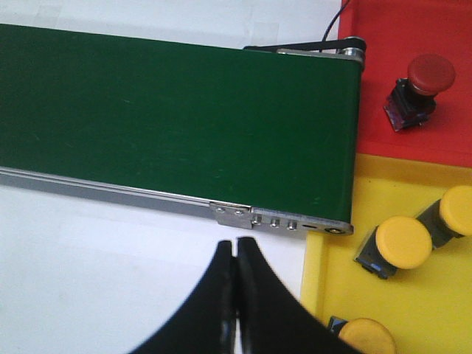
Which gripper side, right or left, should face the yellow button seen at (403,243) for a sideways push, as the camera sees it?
Right
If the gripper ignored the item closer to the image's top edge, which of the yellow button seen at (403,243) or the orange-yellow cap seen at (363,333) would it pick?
The orange-yellow cap
